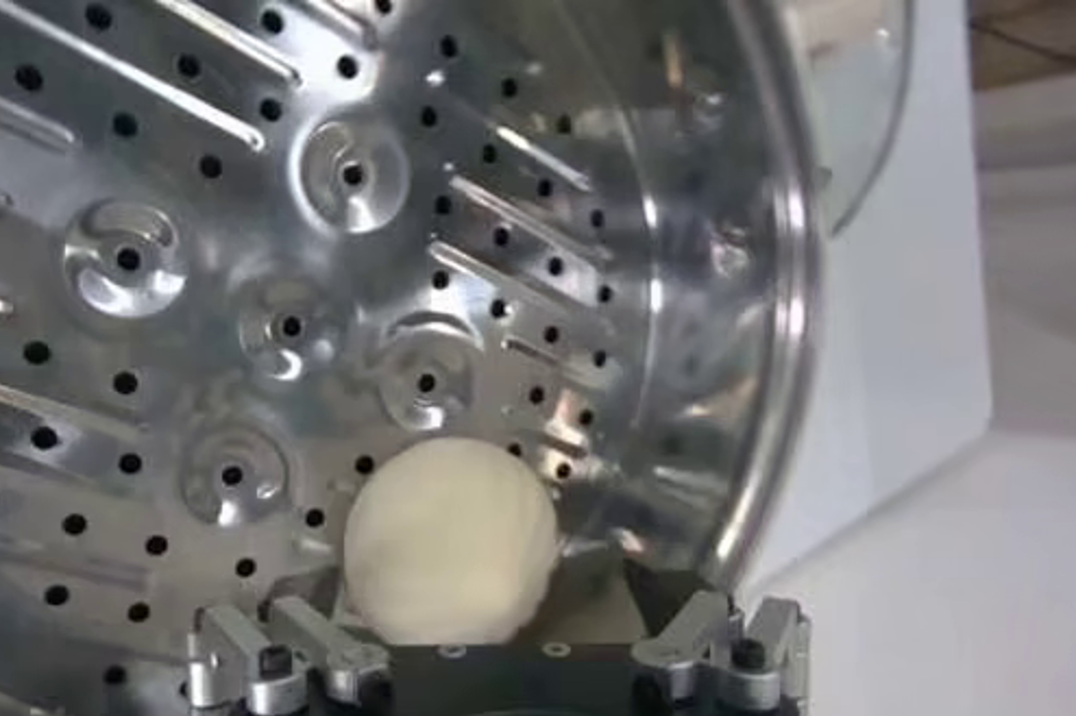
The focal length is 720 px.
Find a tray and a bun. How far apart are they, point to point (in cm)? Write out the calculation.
Tray: at (81, 329), depth ≈ 20.7 cm
Bun: at (449, 545), depth ≈ 24.3 cm
Gap across the image ≈ 12.7 cm
Depth gap = 24.3 − 20.7 = 3.6 cm
Straight-line distance = √(gap across the image² + depth gap²) = √(12.7² + 3.6²) = 13.2 cm
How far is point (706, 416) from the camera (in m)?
0.252
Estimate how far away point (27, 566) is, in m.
0.214
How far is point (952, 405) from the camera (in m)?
0.601
